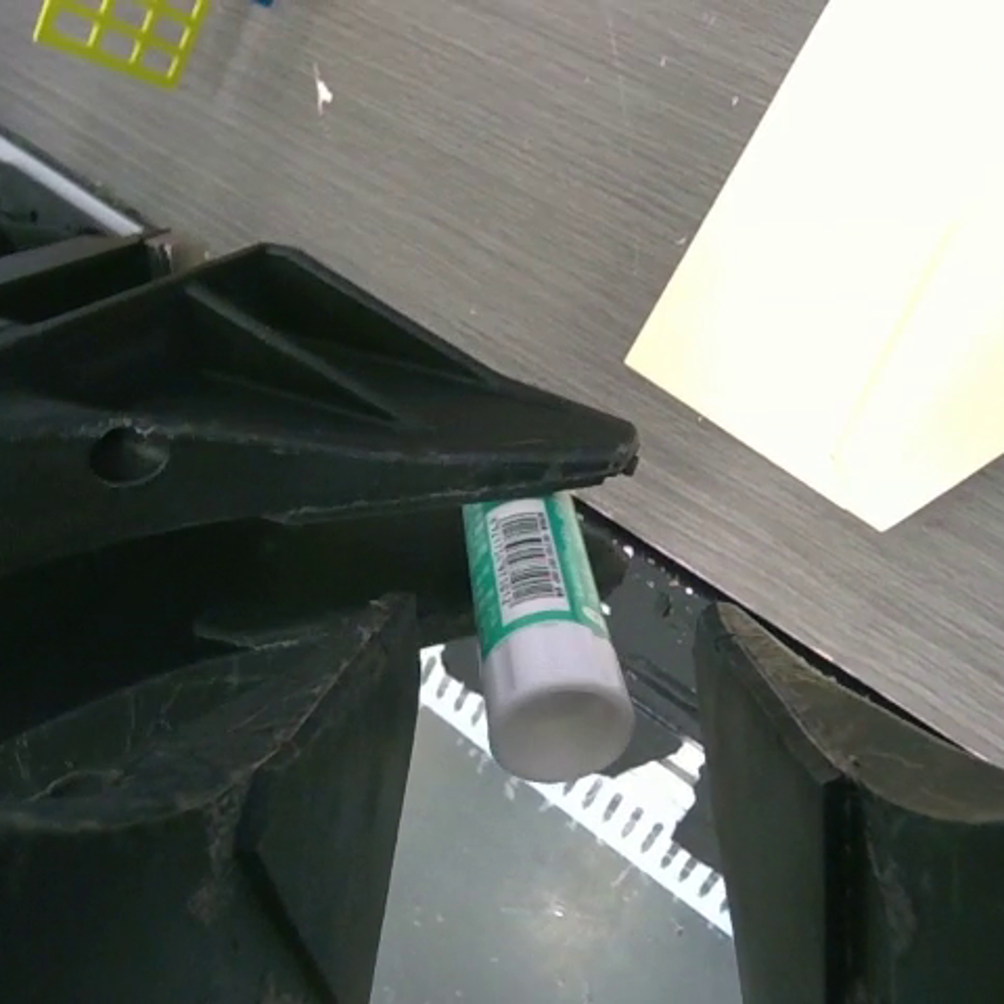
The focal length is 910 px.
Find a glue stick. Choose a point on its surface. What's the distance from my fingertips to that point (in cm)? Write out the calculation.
Where the fingertips would meet: pixel (554, 623), depth ~ 14.9 cm
Glue stick: pixel (549, 668), depth ~ 11.9 cm
Forward = object depth - fingertip depth = 11.9 - 14.9 = -3.0 cm
Right of the fingertips ~ 0.0 cm
Down from the fingertips ~ 0.2 cm
Total distance = sqrt(forward**2 + right**2 + down**2) = sqrt((-3.0)**2 + 0.0**2 + 0.2**2) = 3.0 cm
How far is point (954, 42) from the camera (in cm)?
31.9
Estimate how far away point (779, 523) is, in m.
0.369
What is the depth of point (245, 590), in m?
0.146
